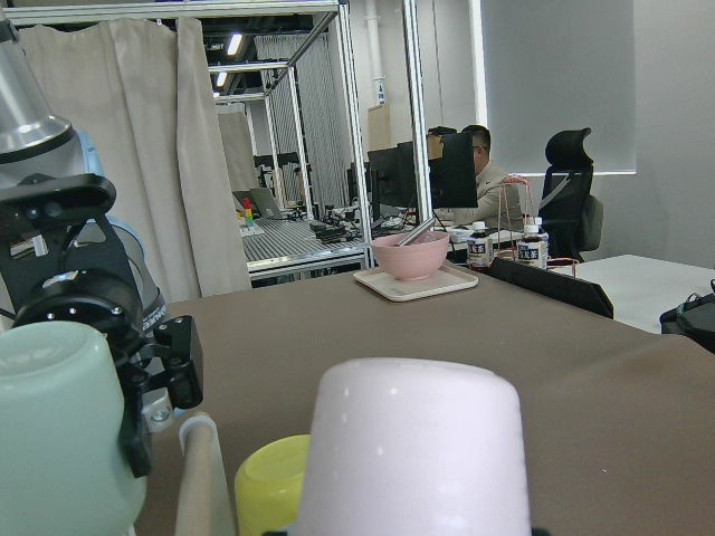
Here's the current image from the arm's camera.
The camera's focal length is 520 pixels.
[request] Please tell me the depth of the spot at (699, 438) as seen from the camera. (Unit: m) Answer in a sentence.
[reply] In camera coordinates, the spot at (699, 438) has a depth of 0.506 metres.
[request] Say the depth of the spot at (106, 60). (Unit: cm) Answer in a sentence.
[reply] The camera is separated from the spot at (106, 60) by 172.9 centimetres.
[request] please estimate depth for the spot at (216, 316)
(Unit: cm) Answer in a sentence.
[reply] From the viewpoint of this photo, the spot at (216, 316) is 114.8 centimetres away.
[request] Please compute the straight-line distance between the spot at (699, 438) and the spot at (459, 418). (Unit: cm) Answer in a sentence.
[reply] Measured in 3D, the distance from the spot at (699, 438) to the spot at (459, 418) is 52.1 centimetres.
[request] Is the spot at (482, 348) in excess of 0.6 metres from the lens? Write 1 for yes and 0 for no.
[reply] 1
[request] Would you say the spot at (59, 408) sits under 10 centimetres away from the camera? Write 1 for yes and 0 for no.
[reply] 0
